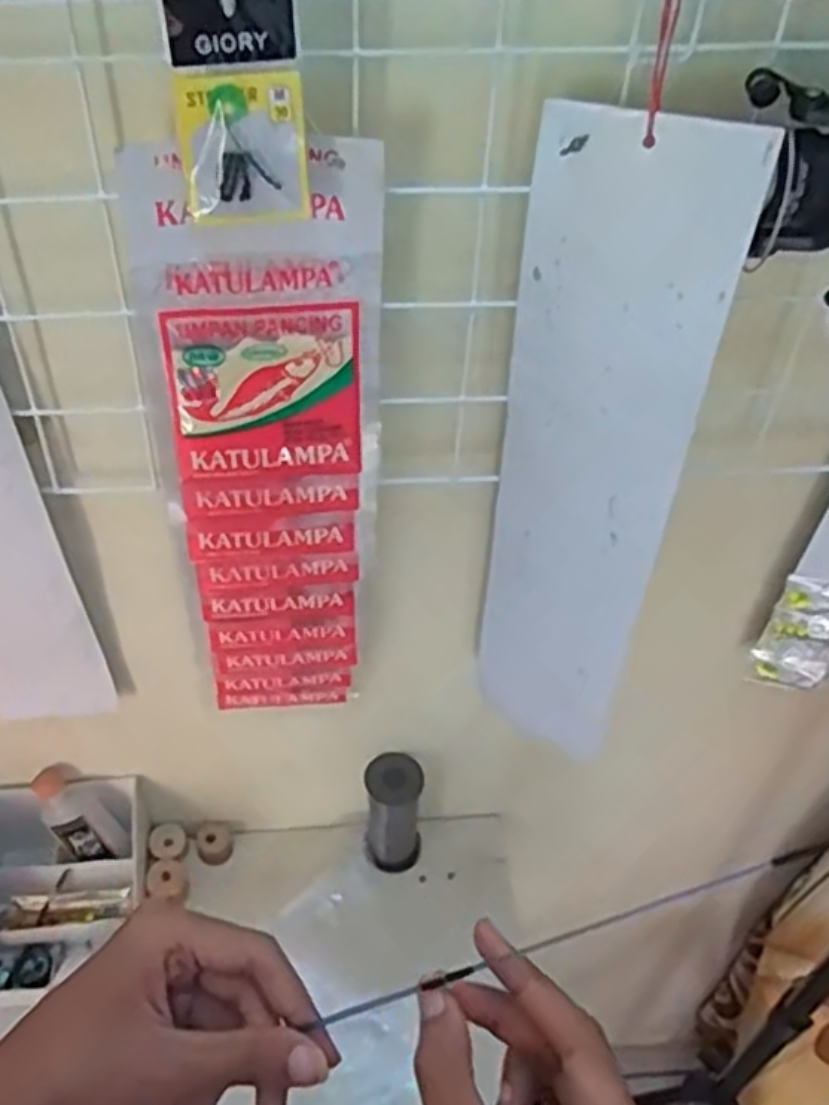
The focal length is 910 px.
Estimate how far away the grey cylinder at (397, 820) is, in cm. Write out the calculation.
Opposite edges: (393, 751), (393, 873)
Real size: about 10.6 cm
Apparent size = 873 - 751 = 122 px
Depth = focal length * real size / apparent size = 910 * 10.6 / 122 = 79.1 cm
